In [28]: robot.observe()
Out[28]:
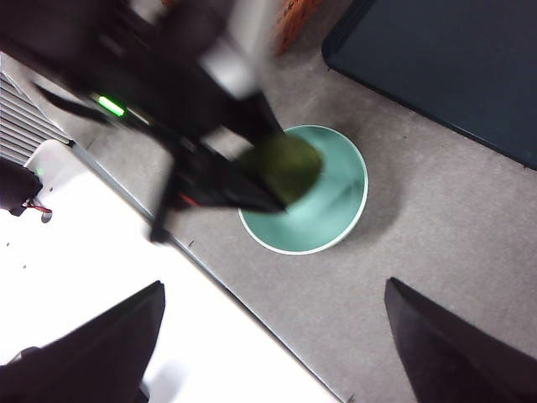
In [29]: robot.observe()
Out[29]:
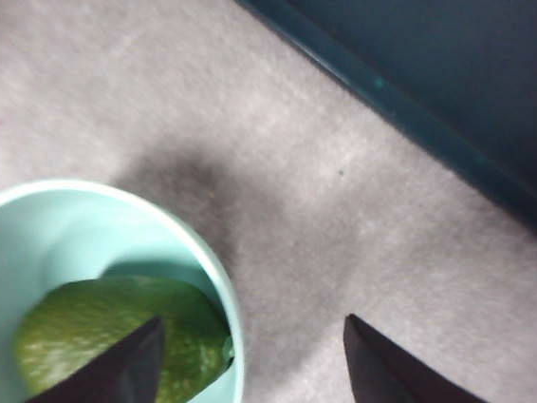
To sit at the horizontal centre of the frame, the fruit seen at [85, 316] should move right.
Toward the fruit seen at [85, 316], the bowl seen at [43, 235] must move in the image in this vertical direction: down.
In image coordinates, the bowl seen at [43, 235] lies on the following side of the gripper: left.
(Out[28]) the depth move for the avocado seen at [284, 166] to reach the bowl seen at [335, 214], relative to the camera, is farther
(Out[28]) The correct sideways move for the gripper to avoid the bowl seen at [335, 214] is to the left.
